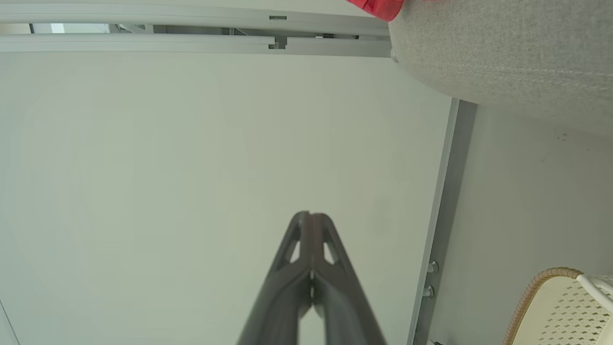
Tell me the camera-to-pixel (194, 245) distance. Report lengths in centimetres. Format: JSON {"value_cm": 80.4}
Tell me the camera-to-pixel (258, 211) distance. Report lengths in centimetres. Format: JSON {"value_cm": 79.2}
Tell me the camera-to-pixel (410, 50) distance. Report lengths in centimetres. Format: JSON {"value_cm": 38.3}
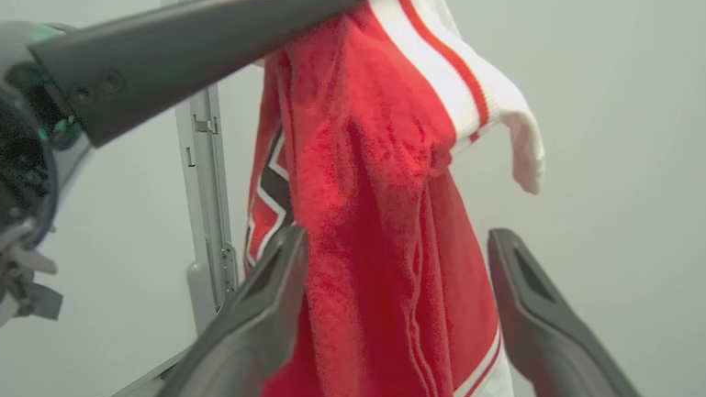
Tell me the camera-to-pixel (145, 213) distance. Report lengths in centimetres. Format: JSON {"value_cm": 75.2}
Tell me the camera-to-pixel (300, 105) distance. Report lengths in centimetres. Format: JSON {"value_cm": 14.7}
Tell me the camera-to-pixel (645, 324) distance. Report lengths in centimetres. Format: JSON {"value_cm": 58.0}
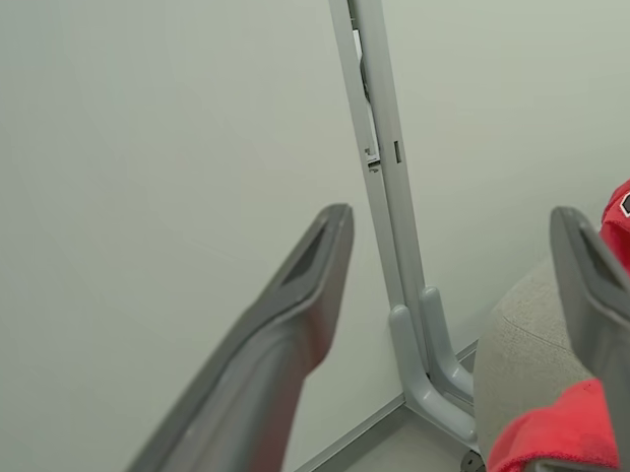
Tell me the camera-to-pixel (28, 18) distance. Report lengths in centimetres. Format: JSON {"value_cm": 51.0}
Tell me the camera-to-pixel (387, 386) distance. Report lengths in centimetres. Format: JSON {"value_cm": 83.1}
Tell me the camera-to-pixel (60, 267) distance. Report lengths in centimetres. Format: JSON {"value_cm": 57.2}
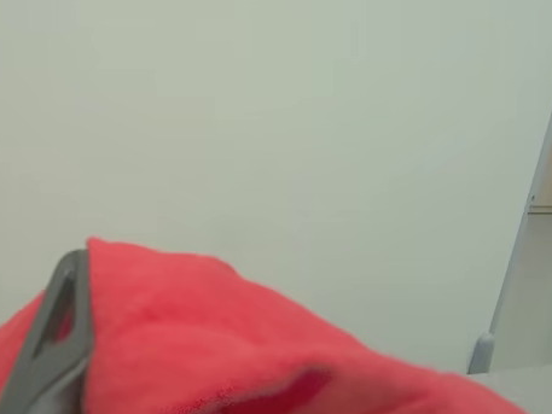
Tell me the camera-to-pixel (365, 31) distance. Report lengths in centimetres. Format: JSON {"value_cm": 87.6}
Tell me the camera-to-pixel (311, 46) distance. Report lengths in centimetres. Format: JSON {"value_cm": 83.0}
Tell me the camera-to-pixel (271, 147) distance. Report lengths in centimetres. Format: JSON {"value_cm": 83.4}
